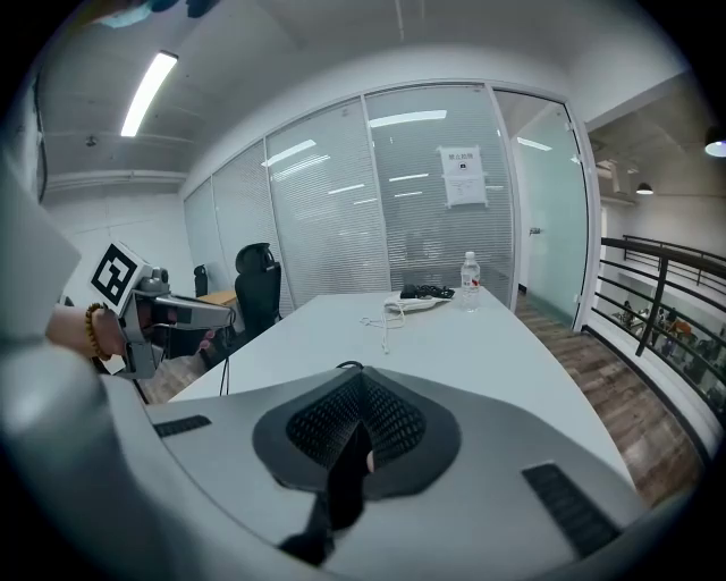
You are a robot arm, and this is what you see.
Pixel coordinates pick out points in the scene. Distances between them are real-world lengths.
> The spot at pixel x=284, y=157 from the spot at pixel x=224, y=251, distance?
approx. 1.47 m
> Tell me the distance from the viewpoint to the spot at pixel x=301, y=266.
approx. 1.65 m
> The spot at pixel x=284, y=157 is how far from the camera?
approx. 1.36 m
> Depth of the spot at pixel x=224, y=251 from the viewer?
approx. 1.92 m
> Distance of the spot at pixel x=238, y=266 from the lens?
approx. 0.83 m
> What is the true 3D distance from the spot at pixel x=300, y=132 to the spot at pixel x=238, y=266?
approx. 1.42 m
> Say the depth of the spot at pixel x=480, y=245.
approx. 1.17 m
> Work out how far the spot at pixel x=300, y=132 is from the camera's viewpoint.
approx. 1.25 m
